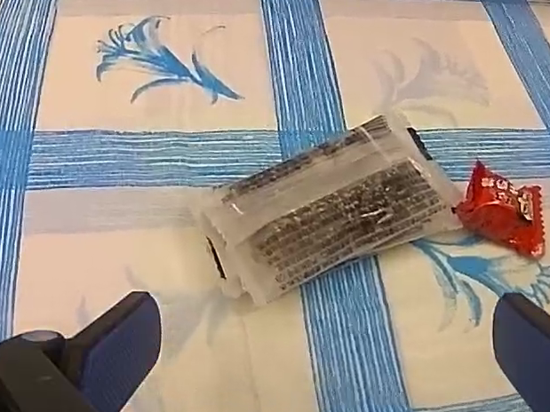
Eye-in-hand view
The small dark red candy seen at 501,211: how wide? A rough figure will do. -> Roughly 2 centimetres
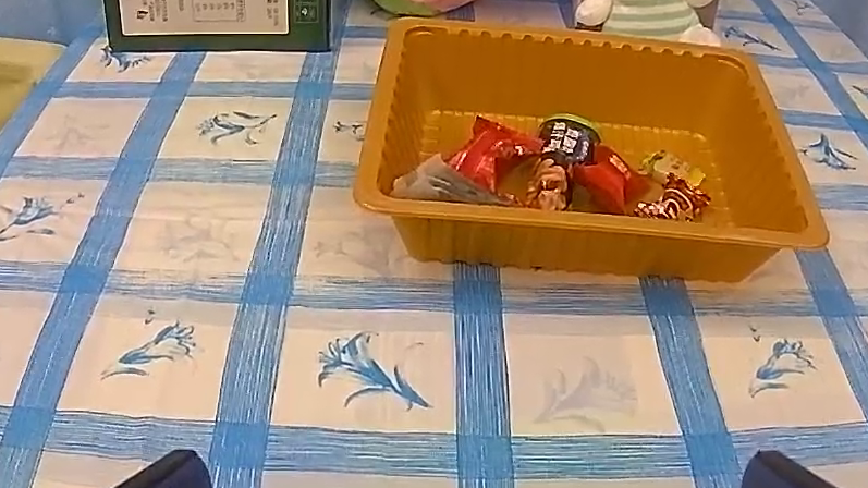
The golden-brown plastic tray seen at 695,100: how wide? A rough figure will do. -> Roughly 27 centimetres
